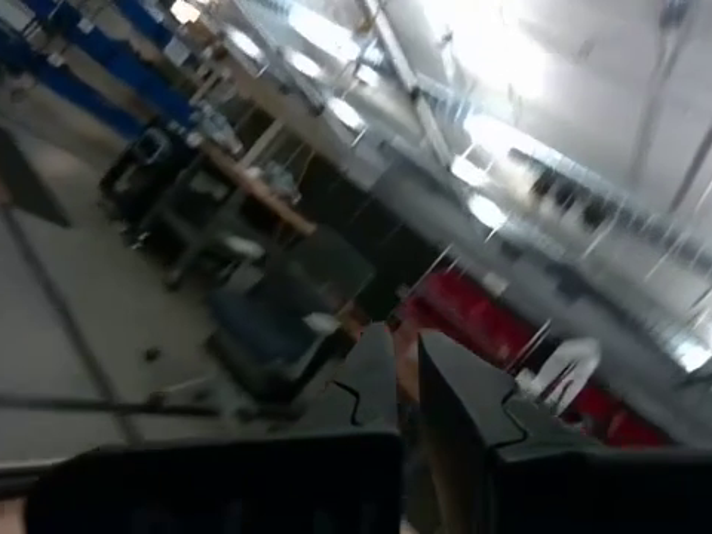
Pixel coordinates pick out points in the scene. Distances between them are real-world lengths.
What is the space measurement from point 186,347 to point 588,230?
11.603 ft

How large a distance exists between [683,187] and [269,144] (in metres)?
3.70

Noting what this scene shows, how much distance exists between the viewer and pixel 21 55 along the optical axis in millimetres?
4611

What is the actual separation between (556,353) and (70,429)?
8.136 feet

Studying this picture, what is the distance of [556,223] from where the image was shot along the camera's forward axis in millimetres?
4495

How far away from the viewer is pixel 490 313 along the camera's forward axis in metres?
4.57

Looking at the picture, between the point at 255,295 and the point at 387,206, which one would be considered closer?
the point at 255,295

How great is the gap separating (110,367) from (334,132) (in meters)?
3.66

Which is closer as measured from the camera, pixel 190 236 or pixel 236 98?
pixel 190 236

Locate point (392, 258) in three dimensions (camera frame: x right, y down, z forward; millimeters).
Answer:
(379, -83, 4901)

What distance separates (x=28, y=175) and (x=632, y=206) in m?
4.57

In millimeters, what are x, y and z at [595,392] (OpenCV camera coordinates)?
(2204, 1152, 4250)

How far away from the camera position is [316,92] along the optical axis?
5281mm

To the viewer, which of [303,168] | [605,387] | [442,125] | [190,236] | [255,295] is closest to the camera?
[255,295]

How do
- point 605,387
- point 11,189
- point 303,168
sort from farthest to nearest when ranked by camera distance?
point 303,168 > point 605,387 > point 11,189

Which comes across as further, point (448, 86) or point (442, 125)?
point (442, 125)

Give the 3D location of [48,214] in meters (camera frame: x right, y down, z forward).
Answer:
(-2.032, -0.349, 3.300)

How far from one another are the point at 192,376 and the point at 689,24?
3302mm

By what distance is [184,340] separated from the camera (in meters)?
3.23

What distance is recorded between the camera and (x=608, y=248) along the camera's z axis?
428.5 centimetres

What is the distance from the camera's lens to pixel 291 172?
503.0 cm

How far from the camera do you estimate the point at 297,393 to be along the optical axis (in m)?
3.40

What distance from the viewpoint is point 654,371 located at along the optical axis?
13.937 feet
